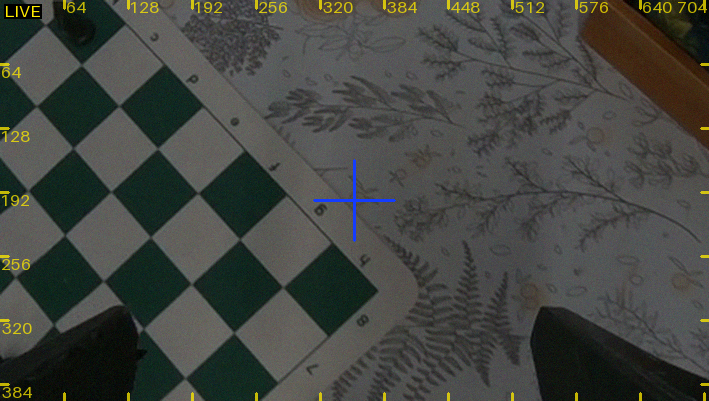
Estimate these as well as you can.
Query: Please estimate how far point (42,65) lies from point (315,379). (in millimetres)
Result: 252 mm.
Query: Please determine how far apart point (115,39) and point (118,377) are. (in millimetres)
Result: 333 mm.
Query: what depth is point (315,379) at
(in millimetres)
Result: 373 mm.
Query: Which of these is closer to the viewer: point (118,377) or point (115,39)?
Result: Point (118,377).
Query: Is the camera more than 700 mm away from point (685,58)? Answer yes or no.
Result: No.
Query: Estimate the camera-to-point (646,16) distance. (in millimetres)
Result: 350 mm.
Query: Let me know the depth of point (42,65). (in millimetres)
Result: 425 mm.
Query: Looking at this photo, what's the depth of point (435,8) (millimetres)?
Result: 411 mm.
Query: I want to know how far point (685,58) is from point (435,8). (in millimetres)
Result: 139 mm.
